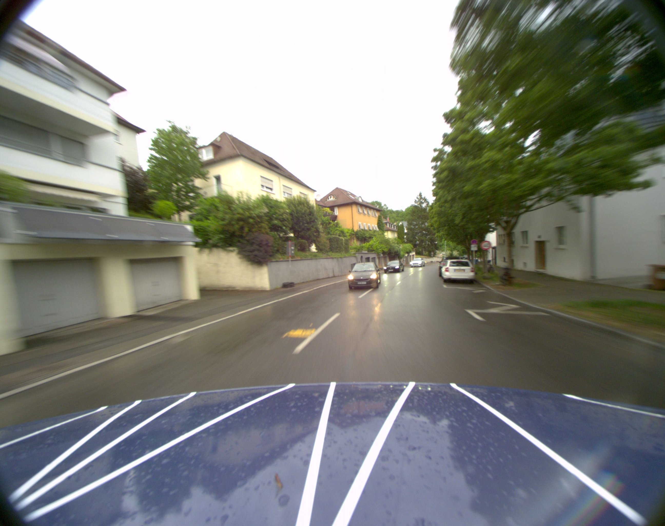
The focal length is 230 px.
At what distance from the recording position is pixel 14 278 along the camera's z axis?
600cm

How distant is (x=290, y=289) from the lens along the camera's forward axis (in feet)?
47.9

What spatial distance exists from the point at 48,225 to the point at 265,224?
927 cm

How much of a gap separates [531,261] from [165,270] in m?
24.4

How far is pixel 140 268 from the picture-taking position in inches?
358

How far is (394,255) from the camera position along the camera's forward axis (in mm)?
46124

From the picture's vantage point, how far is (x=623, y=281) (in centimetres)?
1107

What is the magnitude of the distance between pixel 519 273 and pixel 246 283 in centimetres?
1990

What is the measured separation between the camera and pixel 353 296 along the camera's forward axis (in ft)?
35.7

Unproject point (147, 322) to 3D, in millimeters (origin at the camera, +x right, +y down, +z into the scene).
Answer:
(-6174, 1888, 7728)

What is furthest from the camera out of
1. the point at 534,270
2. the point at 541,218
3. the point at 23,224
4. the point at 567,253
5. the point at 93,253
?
the point at 534,270

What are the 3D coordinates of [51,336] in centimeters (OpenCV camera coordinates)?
(-785, 196, 651)

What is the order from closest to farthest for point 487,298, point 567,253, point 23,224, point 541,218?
point 23,224
point 487,298
point 567,253
point 541,218

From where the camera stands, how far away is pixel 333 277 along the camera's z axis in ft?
75.1

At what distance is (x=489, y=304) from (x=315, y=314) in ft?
19.8

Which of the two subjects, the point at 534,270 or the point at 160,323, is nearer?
the point at 160,323

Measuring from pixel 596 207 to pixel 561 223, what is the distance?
2297 millimetres

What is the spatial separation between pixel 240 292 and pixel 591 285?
699 inches

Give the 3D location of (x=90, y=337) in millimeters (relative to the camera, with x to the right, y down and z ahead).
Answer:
(-6658, 1977, 6403)

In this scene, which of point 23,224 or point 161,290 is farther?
point 161,290

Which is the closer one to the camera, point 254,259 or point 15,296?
point 15,296

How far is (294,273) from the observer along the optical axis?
1651 centimetres

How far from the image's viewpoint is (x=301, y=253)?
733 inches
